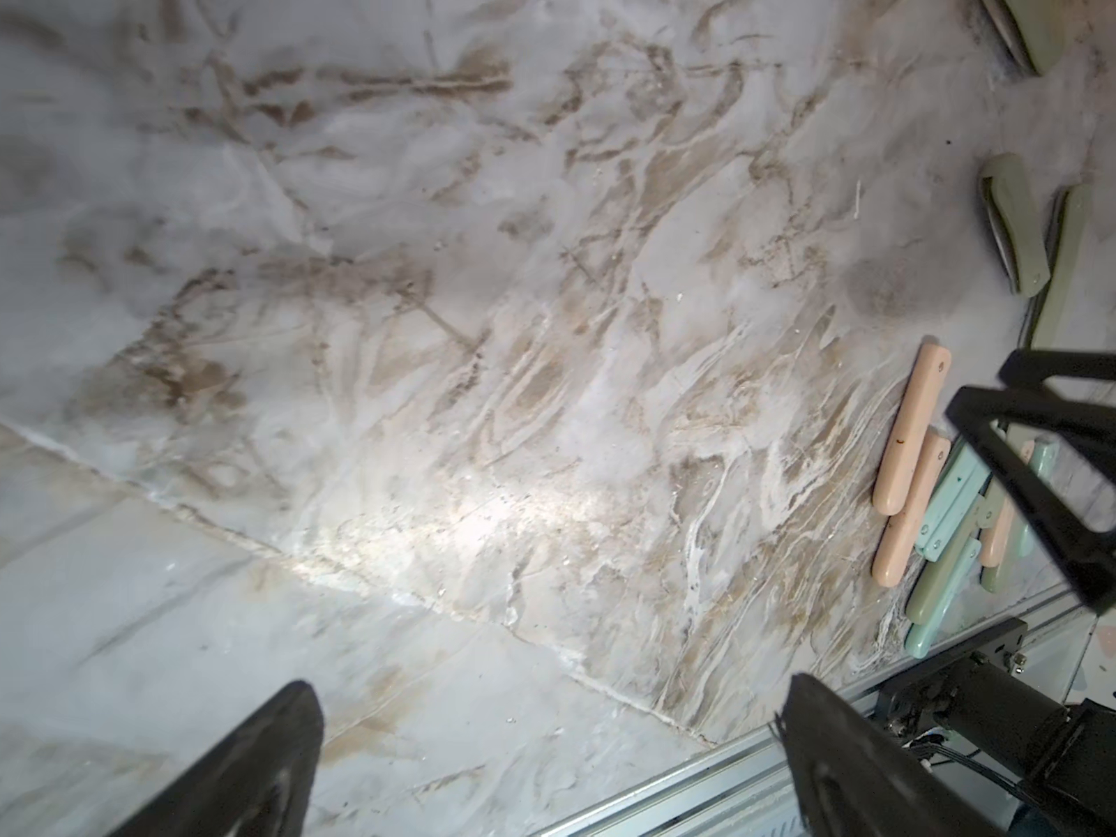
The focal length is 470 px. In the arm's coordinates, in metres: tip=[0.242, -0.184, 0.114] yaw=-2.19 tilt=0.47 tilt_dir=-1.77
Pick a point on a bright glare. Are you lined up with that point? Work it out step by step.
Bright glare: pixel (441, 529)
Going straight down, the gripper lands at: (441, 502)
Offset right in the picture ≈ 0.000 m
Offset up in the picture ≈ -0.010 m
Picture right, in the arm's axes = (cos(yaw), sin(yaw)) = (cos(-2.19), sin(-2.19)) = (-0.580, -0.814)
Picture up, in the arm's axes = (-sin(yaw), cos(yaw)) = (0.814, -0.580)
Move = offset right * picture right + offset up * picture up = 0.000 * (-0.580, -0.814) + (-0.010) * (0.814, -0.580) = (-0.008, 0.006) m
New position = tip + move = (0.242, -0.184) + (-0.008, 0.006) = (0.234, -0.178) m
Distance to move = sqrt((-0.008)^2 + 0.006^2) = 0.010 m
Lined up (within 0.02 m)? 0.010 < 0.02, so yes
